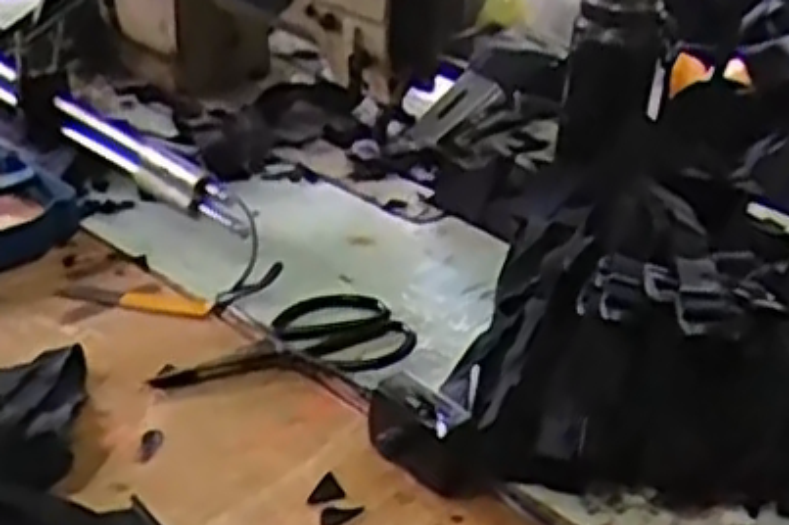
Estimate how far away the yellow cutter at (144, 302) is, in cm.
80.8
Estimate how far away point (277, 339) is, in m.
0.765
